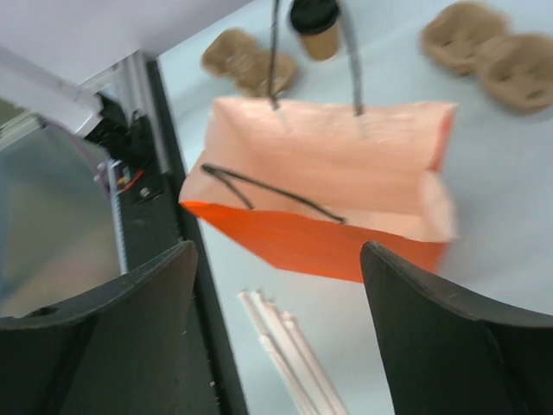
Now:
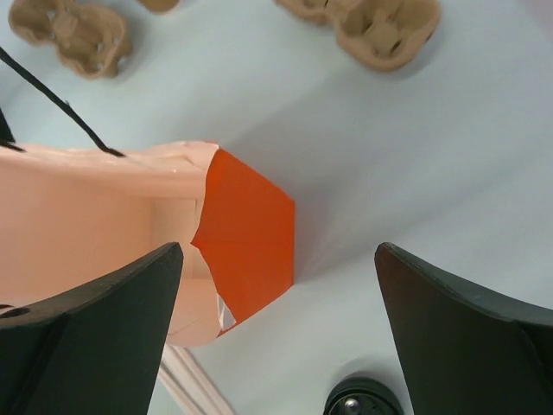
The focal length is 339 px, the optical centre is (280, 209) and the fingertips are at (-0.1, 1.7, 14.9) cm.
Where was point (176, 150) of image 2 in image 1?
[410, 110]
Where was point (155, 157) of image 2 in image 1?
[385, 118]
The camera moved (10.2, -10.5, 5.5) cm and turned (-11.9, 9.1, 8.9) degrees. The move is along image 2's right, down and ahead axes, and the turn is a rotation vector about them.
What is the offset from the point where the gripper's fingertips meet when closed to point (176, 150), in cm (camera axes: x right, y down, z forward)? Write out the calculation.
Same point in image 1: (410, 110)
Lens distortion: small
Without the rotation = (410, 110) rotated by (11.9, -9.1, -8.9) degrees = (337, 18)
Shift in x = 337 - 176 = 161 px
Pixels from centre = 337 - 280 = 57 px
Depth = (focal length · move right - pixels from centre · move ahead) / shift = (339 · 10.2 - 57 · 5.5) / 161 = (3457.8 - 313.5) / 161 = 3144.3 / 161 = 19.5 cm
Right of the camera = (x - centre x) · depth / focal length = (176 - 280) · 19.5 / 339 = -6.0 cm
Down from the camera = (y - centre y) · depth / focal length = (150 - 209) · 19.5 / 339 = -3.4 cm
From the fingertips = (right, down, depth) - fingertips = (-6.0, -3.4, 19.5) - (-0.1, 1.7, 14.9) = (-5.9, -5.1, 4.6) cm
Is that point where the fingertips would close? no
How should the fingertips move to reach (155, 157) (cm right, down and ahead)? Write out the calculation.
Same point in image 1: (385, 118)
Lens distortion: small
Without the rotation = (385, 118) rotated by (11.9, -9.1, -8.9) degrees = (313, 29)
Shift in x = 313 - 155 = 158 px
Pixels from centre = 313 - 280 = 33 px
Depth = (focal length · move right - pixels from centre · move ahead) / shift = (339 · 10.2 - 33 · 5.5) / 158 = (3457.8 - 181.5) / 158 = 3276.3 / 158 = 20.7 cm
Right of the camera = (x - centre x) · depth / focal length = (155 - 280) · 20.7 / 339 = -7.6 cm
Down from the camera = (y - centre y) · depth / focal length = (157 - 209) · 20.7 / 339 = -3.2 cm
From the fingertips = (right, down, depth) - fingertips = (-7.6, -3.2, 20.7) - (-0.1, 1.7, 14.9) = (-7.5, -4.9, 5.8) cm
Is that point where the fingertips would close? no
